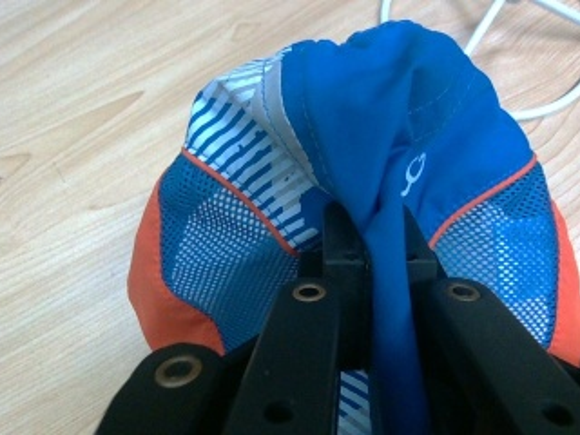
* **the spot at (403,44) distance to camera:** 10.2 cm
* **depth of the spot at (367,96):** 9.3 cm
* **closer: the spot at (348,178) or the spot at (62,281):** the spot at (348,178)
